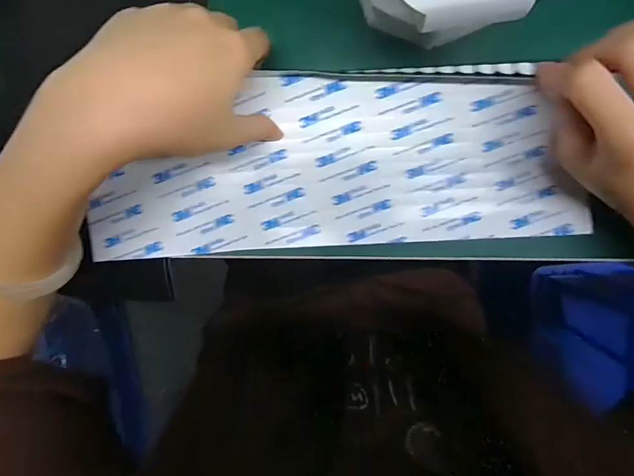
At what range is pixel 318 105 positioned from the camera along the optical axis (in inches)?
9.43

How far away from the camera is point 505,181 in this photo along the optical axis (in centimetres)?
25.0

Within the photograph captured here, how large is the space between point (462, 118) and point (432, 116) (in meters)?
0.019

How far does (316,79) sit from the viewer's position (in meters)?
0.233

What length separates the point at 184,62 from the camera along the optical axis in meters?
0.169

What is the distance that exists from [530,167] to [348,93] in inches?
5.00

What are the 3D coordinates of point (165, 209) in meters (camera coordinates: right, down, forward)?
(-0.100, -0.019, 0.252)

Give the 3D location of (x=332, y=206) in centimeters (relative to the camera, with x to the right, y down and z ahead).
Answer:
(1.0, -2.1, 25.7)

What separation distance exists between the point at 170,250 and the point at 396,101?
17.8 centimetres

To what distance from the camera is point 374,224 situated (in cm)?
26.0

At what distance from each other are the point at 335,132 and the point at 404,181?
56mm

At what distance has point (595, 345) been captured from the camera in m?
0.560

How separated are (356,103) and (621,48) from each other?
13.0 cm

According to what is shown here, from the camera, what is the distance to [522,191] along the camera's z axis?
9.86 inches

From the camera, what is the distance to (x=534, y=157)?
24.5 cm

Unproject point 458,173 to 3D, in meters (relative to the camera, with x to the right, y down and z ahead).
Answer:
(0.093, -0.042, 0.250)

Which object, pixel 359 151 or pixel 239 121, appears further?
pixel 359 151

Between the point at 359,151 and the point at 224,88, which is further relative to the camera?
the point at 359,151

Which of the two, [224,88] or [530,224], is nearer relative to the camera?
[224,88]

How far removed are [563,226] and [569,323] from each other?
471mm

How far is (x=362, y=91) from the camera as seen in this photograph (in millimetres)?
235
